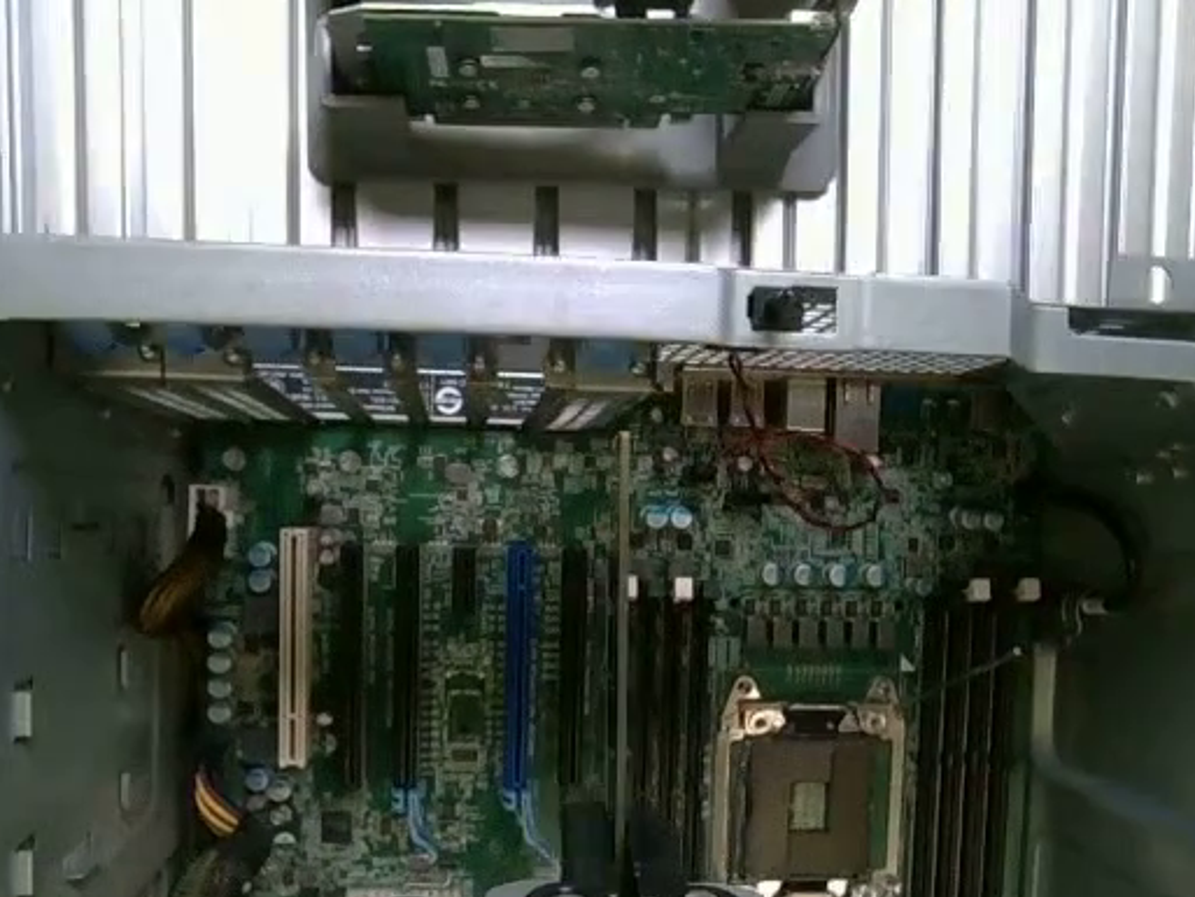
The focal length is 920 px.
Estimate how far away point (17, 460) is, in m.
0.211
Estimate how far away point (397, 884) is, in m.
0.347
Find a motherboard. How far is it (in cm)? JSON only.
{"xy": [476, 630], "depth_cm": 34.8}
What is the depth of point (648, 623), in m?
0.349
